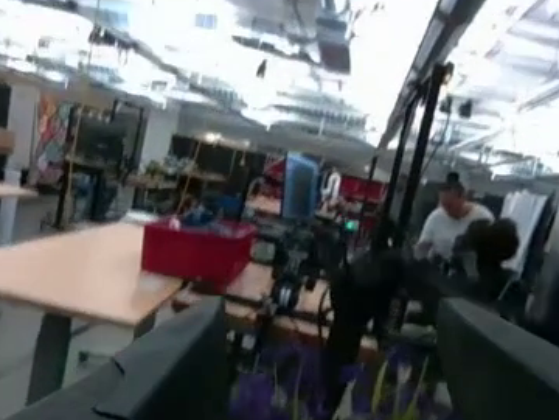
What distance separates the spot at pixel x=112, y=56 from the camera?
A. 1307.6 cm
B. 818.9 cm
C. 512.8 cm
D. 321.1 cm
C
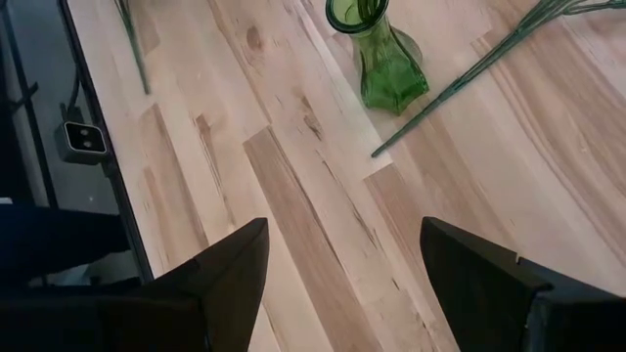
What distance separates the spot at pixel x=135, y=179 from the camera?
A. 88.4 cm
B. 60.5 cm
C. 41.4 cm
C
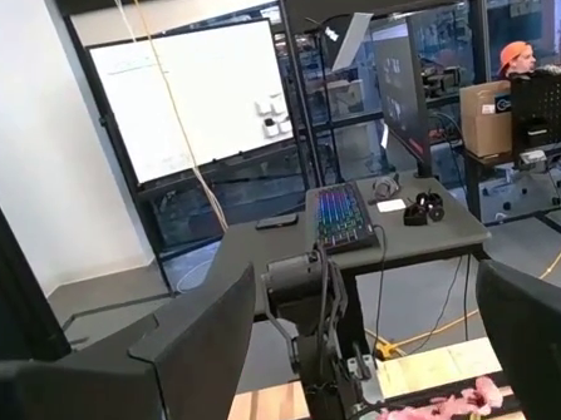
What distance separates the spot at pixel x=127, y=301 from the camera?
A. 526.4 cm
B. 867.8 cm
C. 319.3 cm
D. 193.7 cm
C
